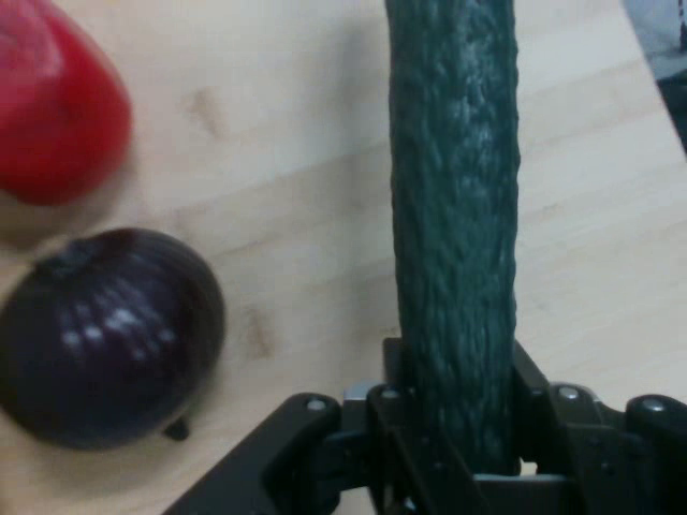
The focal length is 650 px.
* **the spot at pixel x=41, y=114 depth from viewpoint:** 22.3 cm
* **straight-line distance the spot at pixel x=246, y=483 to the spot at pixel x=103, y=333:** 11.0 cm
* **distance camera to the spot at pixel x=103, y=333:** 19.9 cm
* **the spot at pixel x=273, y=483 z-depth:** 11.1 cm
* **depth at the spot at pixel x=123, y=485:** 26.0 cm
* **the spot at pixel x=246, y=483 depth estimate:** 10.6 cm
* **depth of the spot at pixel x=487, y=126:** 14.6 cm
